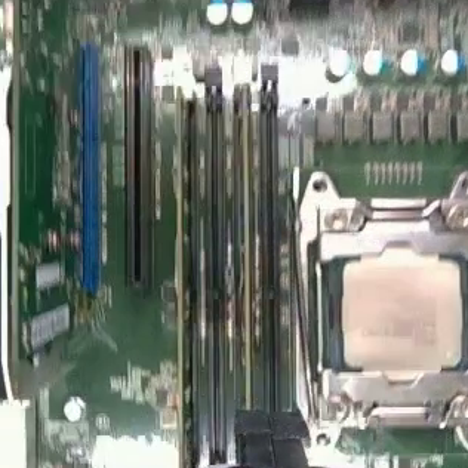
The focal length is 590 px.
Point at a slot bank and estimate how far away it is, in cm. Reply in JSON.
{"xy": [231, 295], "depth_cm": 21.9}
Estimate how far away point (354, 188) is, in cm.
22.1
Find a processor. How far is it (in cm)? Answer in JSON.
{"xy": [400, 313], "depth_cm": 21.2}
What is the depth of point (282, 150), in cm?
22.3
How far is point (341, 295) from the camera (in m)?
0.21
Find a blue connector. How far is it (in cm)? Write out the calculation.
Position in the image: (89, 166)
Opposite edges: (89, 43), (92, 293)
Size in the image = sqrt((92 - 89)^2 + (293 - 43)^2) = 250 px
Actual size ≈ 9.3 cm
Depth = focal length * actual size / size in the image = 590 * 9.3 / 250 = 21.9 cm
